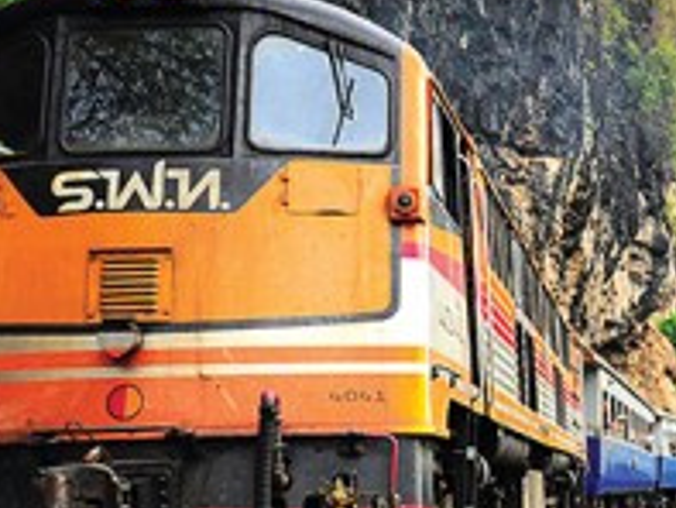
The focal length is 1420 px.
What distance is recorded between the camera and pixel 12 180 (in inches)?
256

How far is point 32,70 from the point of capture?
268 inches

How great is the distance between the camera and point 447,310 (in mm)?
6658

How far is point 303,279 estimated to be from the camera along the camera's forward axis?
6151mm

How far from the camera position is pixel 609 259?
100 feet

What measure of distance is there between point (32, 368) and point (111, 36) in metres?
1.60

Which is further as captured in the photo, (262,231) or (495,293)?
(495,293)

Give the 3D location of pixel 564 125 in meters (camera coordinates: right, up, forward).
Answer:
(4.07, 2.33, 25.49)

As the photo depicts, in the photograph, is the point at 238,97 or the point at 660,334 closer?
the point at 238,97

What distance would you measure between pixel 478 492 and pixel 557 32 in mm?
17609

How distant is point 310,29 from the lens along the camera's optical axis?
6711 mm

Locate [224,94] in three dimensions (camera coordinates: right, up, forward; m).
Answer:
(-0.48, 0.70, 6.48)

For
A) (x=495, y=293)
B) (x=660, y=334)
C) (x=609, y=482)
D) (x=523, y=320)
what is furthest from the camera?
(x=660, y=334)

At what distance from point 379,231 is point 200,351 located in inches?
36.9

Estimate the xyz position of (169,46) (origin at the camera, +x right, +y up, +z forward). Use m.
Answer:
(-0.73, 0.92, 6.66)

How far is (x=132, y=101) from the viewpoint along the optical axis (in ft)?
21.7

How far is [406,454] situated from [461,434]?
1.34 metres

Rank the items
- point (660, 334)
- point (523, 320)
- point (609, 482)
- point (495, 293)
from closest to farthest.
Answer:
point (495, 293), point (523, 320), point (609, 482), point (660, 334)

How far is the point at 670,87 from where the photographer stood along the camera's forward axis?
34409 millimetres

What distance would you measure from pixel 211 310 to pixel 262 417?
22.6 inches

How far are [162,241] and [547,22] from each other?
18.7 metres

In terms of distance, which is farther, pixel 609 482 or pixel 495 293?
pixel 609 482

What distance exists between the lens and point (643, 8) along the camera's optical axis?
3239 cm
